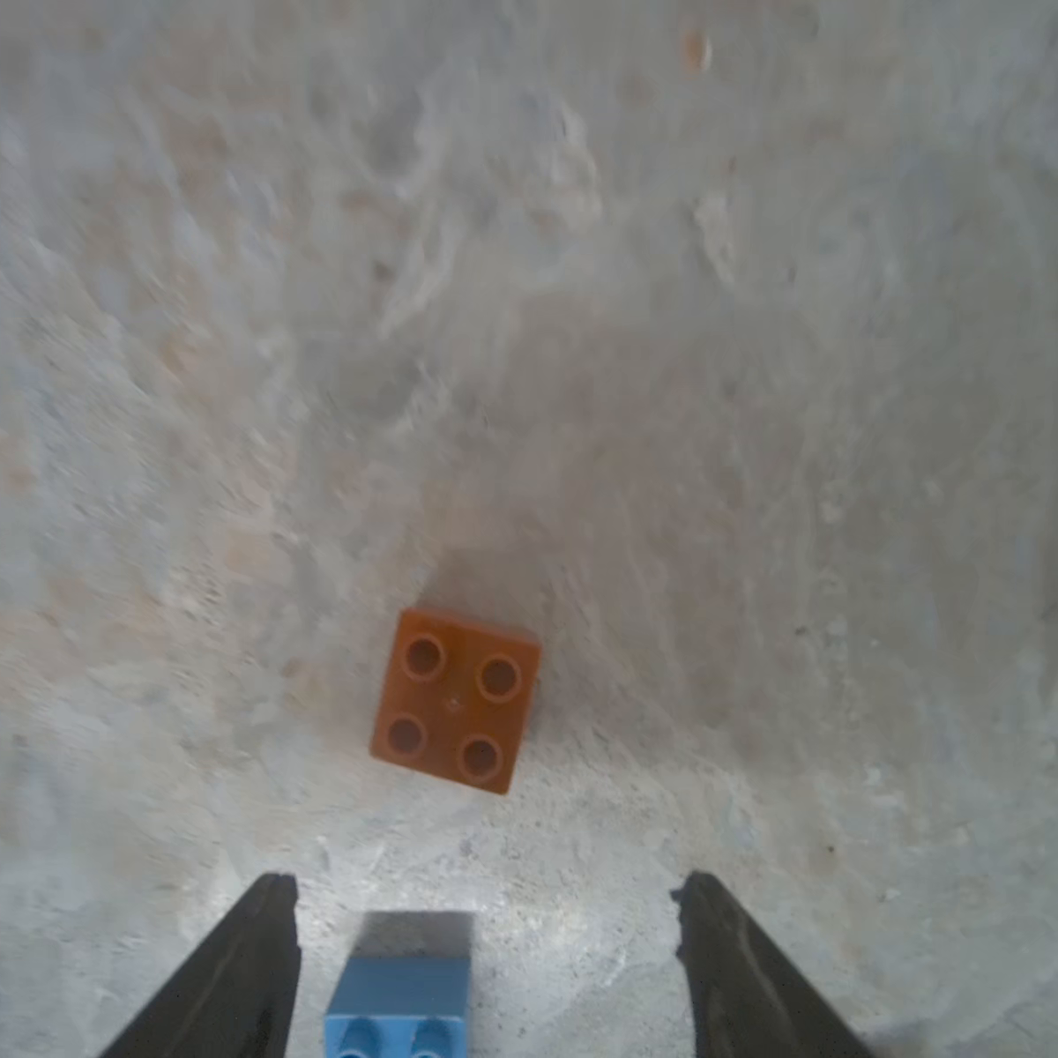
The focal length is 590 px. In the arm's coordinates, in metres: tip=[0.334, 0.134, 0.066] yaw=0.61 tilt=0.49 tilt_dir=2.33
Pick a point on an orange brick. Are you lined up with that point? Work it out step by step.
Orange brick: at (454, 699)
Going straight down, the gripper lands at: (502, 779)
Error right in the image: about -0.010 m
Error up in the image: about 0.022 m
Image right, in the arm's axes = (cos(yaw), sin(yaw)) = (cos(0.61), sin(0.61)) = (0.820, 0.573)
Image up, in the arm's axes = (-sin(yaw), cos(yaw)) = (-0.573, 0.820)
Move = error right * image right + error up * image up = -0.010 * (0.820, 0.573) + 0.022 * (-0.573, 0.820) = (-0.021, 0.012) m
Target = tip + move = (0.334, 0.134) + (-0.021, 0.012) = (0.313, 0.146) m
Length of the move = sqrt((-0.021)^2 + 0.012^2) = 0.024 m
Lined up (within 0.02 m)? 0.024 >= 0.02, so no
